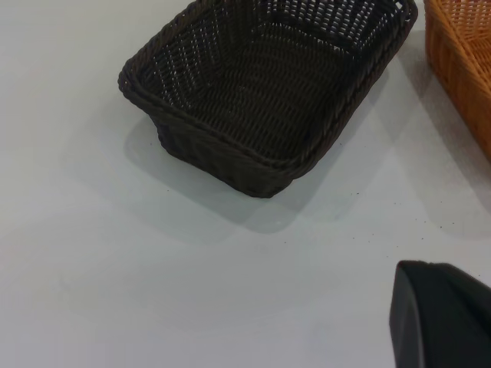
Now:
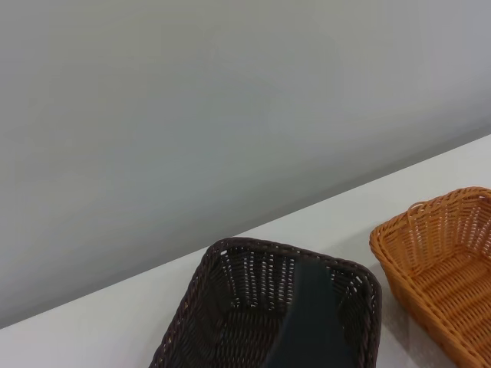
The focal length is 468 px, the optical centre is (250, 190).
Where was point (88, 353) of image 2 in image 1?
[126, 31]
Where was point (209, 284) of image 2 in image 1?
out of view
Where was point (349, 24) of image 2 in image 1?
out of view
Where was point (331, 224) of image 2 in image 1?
out of view
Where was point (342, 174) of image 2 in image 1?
out of view
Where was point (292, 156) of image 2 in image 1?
out of view
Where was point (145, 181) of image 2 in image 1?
out of view
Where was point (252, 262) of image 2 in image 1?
out of view
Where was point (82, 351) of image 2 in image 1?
[121, 29]
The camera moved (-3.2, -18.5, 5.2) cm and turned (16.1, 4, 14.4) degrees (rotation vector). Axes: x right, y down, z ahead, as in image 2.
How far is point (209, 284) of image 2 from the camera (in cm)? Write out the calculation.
Same point in image 1: out of view, so can't triangulate
Depth by eye ≈ 54.9 cm
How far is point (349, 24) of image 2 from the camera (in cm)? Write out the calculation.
Same point in image 1: out of view, so can't triangulate
Depth by eye ≈ 66.2 cm
